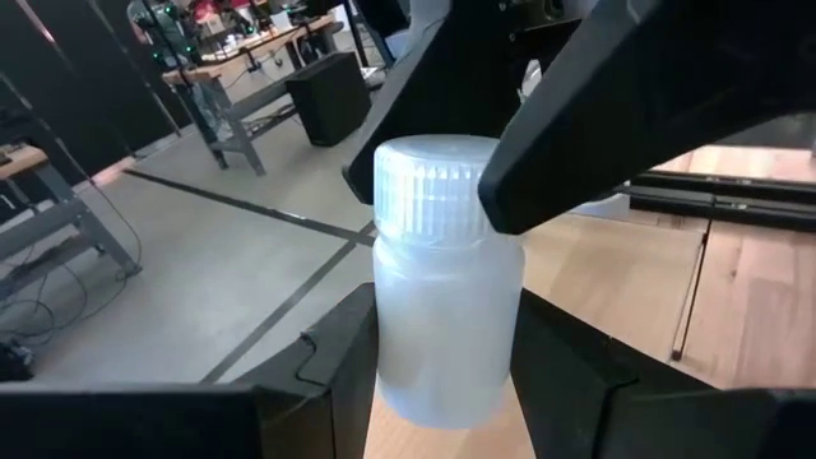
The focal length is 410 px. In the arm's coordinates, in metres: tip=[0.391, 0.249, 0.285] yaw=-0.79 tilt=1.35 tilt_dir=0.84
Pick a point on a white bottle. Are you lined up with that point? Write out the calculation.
White bottle: at (445, 293)
Spot straight below the gripper: (448, 305)
Gap right in the image: about 0.002 m
Gap up in the image: about -0.019 m, after correcting for the viewing angle (in raw pixels, the point is above the landing spot)
Image right, in the arm's axes = (cos(yaw), sin(yaw)) = (cos(-0.79), sin(-0.79)) = (0.704, -0.710)
Image up, in the arm's axes = (-sin(yaw), cos(yaw)) = (0.710, 0.704)
Move = gap right * image right + gap up * image up = 0.002 * (0.704, -0.710) + (-0.019) * (0.710, 0.704) = (-0.012, -0.015) m
Target = tip + move = (0.391, 0.249) + (-0.012, -0.015) = (0.379, 0.234) m
Distance to move = sqrt((-0.012)^2 + (-0.015)^2) = 0.019 m
Lined up (within 0.02 m)? 0.019 < 0.02, so yes
